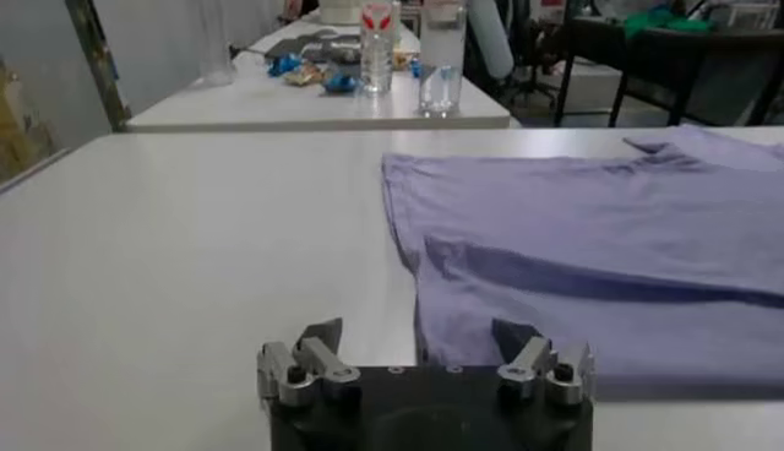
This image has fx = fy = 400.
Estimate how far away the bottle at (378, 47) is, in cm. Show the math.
True size ≈ 5.5 cm
Endpoints: (361, 47), (392, 47)
Size in pixels = 392 - 361 = 31 px
Depth = focal length × true size / size in pixels = 400 × 5.5 / 31 = 71.0 cm
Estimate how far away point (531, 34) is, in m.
3.208
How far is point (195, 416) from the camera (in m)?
0.194
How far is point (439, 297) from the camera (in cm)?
25.3
